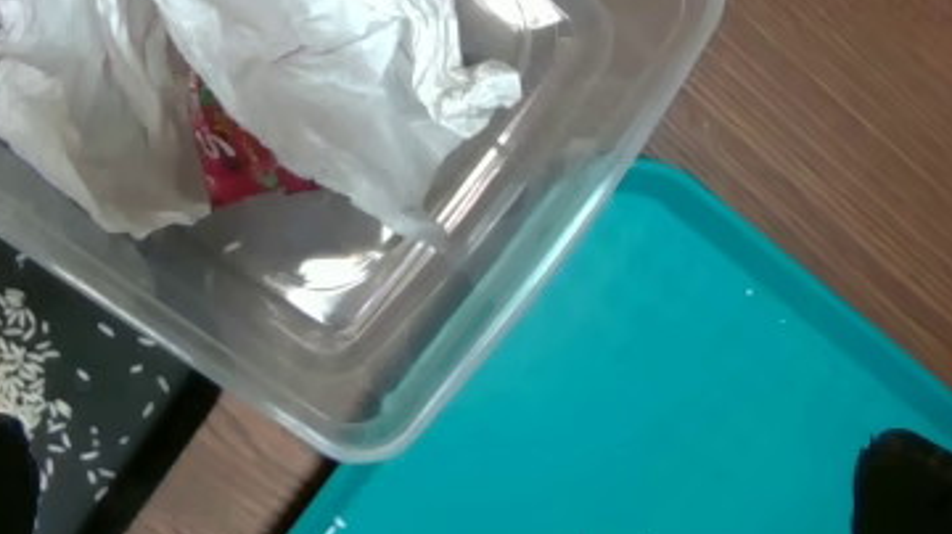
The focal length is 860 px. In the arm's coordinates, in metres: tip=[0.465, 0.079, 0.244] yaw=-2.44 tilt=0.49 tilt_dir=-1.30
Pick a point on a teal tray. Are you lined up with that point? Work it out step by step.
Teal tray: at (614, 498)
Going straight down, the gripper lands at: (316, 239)
Offset right in the image ≈ 0.125 m
Offset up in the image ≈ -0.112 m
Image right, in the arm's axes = (cos(yaw), sin(yaw)) = (cos(-2.44), sin(-2.44)) = (-0.764, -0.645)
Image up, in the arm's axes = (-sin(yaw), cos(yaw)) = (0.645, -0.764)
Move = offset right × image right + offset up × image up = 0.125 × (-0.764, -0.645) + (-0.112) × (0.645, -0.764) = (-0.168, 0.005) m
Goal = tip + move = (0.465, 0.079) + (-0.168, 0.005) = (0.297, 0.084) m
Distance to move = √((-0.168)² + 0.005²) = 0.168 m
Lined up (within 0.02 m)? 0.168 ≥ 0.02, so no
